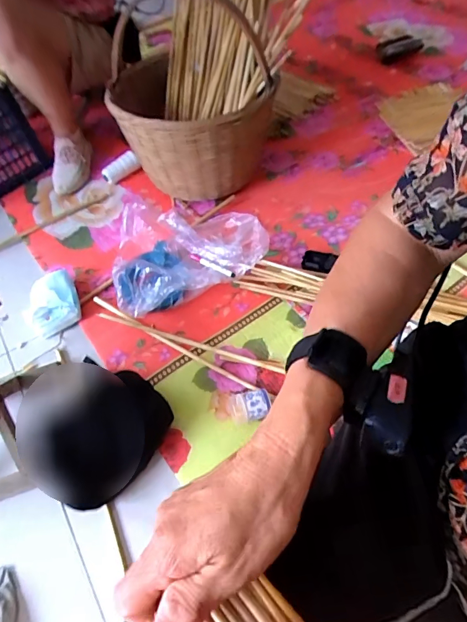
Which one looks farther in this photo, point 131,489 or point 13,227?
point 13,227

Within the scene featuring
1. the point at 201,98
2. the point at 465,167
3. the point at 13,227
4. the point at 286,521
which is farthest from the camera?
the point at 201,98

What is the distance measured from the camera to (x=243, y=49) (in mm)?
1302

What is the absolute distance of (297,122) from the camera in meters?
1.470

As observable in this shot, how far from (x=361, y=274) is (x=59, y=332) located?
75.1cm

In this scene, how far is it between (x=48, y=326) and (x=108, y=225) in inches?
13.58

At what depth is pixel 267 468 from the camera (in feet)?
0.823

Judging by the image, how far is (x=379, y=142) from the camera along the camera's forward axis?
1318 mm

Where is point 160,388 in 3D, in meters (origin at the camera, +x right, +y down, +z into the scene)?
(-0.142, 0.150, 0.816)

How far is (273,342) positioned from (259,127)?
0.602 metres

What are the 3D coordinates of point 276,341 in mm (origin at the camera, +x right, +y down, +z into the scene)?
(88, 63, 864)

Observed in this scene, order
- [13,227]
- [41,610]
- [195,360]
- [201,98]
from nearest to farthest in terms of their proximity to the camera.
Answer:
[41,610], [195,360], [13,227], [201,98]

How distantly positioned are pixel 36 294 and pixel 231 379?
1.480 feet

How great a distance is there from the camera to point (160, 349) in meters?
0.865

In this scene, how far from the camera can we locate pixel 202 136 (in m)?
0.945

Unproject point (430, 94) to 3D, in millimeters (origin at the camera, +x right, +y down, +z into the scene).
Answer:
(706, -779, 1509)

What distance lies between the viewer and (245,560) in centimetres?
22.8

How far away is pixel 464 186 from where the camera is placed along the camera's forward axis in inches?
10.91

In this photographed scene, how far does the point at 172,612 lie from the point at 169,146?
2.987 ft

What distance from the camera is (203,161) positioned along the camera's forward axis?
1.026m

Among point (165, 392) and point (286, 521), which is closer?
point (286, 521)

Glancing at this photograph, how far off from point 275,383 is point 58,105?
0.909 meters

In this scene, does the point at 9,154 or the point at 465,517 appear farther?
the point at 9,154
